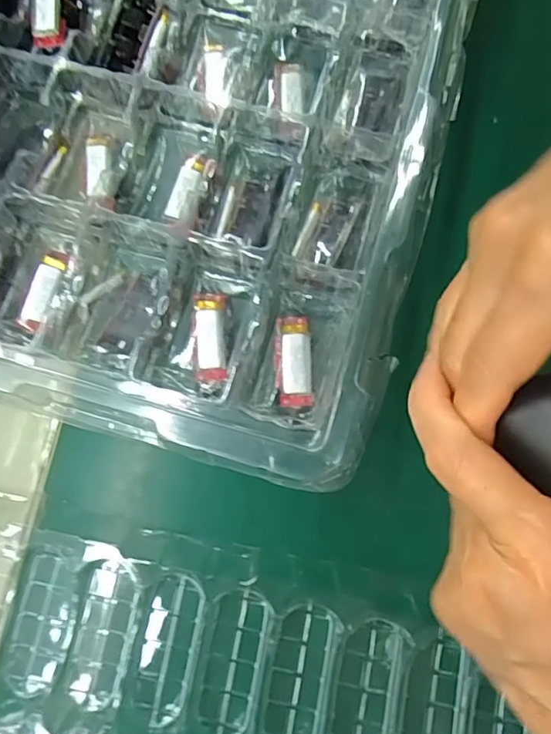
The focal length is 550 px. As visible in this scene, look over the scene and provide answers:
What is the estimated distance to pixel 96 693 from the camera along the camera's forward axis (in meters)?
0.260

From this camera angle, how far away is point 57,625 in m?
0.264

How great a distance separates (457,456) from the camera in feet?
0.574

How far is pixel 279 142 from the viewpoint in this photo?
11.19 inches

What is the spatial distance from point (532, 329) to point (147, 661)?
0.224 metres

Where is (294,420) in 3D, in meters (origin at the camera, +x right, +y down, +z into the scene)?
(0.008, 0.024, 0.251)

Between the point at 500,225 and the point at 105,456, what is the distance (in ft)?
0.696

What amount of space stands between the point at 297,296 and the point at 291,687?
0.601 feet

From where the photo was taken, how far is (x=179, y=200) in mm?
279

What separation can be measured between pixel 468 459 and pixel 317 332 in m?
0.108

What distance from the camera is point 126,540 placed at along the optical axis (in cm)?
27.2

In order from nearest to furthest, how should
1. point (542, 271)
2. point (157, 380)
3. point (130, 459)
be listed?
1. point (542, 271)
2. point (157, 380)
3. point (130, 459)

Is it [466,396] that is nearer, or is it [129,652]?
[466,396]

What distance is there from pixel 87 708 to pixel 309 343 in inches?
7.76

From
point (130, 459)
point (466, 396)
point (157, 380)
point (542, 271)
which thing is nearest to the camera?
point (542, 271)

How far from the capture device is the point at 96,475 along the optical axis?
0.279 m

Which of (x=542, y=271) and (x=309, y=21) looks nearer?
(x=542, y=271)

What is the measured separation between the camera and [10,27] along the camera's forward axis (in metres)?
0.284

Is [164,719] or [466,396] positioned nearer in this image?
[466,396]

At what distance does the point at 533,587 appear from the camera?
160mm

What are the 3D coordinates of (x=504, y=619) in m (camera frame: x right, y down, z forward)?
(0.068, 0.075, 0.170)

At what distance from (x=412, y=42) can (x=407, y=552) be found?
0.266 meters

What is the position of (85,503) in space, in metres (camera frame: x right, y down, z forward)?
(-0.094, 0.068, 0.275)
